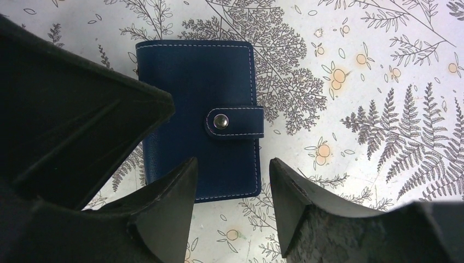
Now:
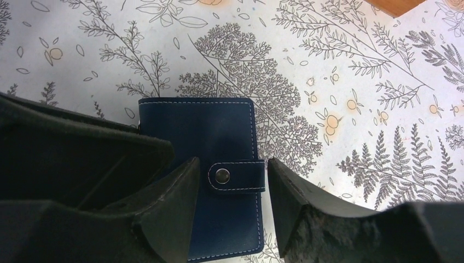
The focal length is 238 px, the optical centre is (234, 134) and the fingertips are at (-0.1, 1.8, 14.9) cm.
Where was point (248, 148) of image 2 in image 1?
[247, 94]
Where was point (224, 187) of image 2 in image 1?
[223, 132]
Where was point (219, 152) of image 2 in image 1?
[217, 98]
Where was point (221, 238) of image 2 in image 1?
[220, 181]
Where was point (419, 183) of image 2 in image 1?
[428, 144]
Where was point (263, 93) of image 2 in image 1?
[267, 43]
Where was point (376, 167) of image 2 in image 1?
[382, 126]
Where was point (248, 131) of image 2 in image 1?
[247, 77]
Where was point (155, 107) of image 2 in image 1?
[152, 50]
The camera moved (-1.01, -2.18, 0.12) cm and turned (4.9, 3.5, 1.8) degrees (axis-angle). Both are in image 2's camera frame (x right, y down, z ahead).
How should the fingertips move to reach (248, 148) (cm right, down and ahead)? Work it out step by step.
Match in image 1: (247, 94)
Lens distortion: small
Corrected for the turn = (247, 94) rotated by (-4.9, -3.5, -1.8) degrees = (231, 115)
Parallax in y = 115 - 148 = -33 px
Pixels from centre = 115 - 134 = -19 px
Depth = (focal length * move down - pixels from centre * move ahead) / parallax = (238 * (-2.18) - (-19) * 0.12) / (-33) = (-518.84 - (-2.28)) / (-33) = -516.56 / (-33) = 15.7 cm
Right of the camera = (x - centre x) * depth / focal length = (248 - 234) * 15.7 / 238 = 0.9 cm
Down from the camera = (y - centre y) * depth / focal length = (148 - 134) * 15.7 / 238 = 0.9 cm
From the fingertips = (right, down, depth) - fingertips = (0.9, 0.9, 15.7) - (-0.1, 1.8, 14.9) = (1.0, -0.9, 0.8) cm
If I closed now, would that point be between the fingertips? maybe
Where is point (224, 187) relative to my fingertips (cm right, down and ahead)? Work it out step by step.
Match in image 1: (223, 132)
Lens distortion: small
Corrected for the turn = (223, 132) rotated by (-4.9, -3.5, -1.8) degrees = (209, 153)
Parallax in y = 153 - 187 = -34 px
Pixels from centre = 153 - 134 = 19 px
Depth = (focal length * move down - pixels from centre * move ahead) / parallax = (238 * (-2.18) - 19 * 0.12) / (-34) = (-518.84 - 2.28) / (-34) = -521.12 / (-34) = 15.3 cm
Right of the camera = (x - centre x) * depth / focal length = (224 - 234) * 15.3 / 238 = -0.6 cm
Down from the camera = (y - centre y) * depth / focal length = (187 - 134) * 15.3 / 238 = 3.4 cm
From the fingertips = (right, down, depth) - fingertips = (-0.6, 3.4, 15.3) - (-0.1, 1.8, 14.9) = (-0.5, 1.6, 0.4) cm
If I closed now, would that point be between the fingertips? maybe
